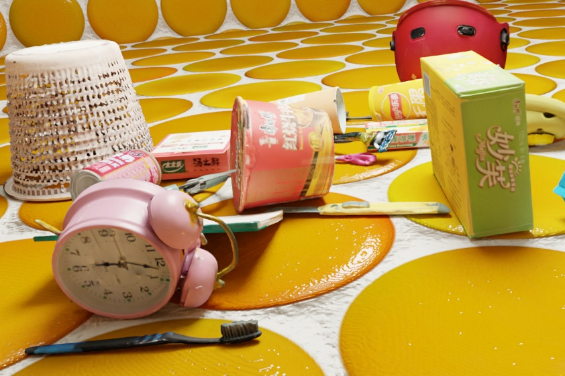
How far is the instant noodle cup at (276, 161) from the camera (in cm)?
74.1
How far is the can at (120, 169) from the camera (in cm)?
76.9
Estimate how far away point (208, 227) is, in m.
0.62
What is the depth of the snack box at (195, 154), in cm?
88.7
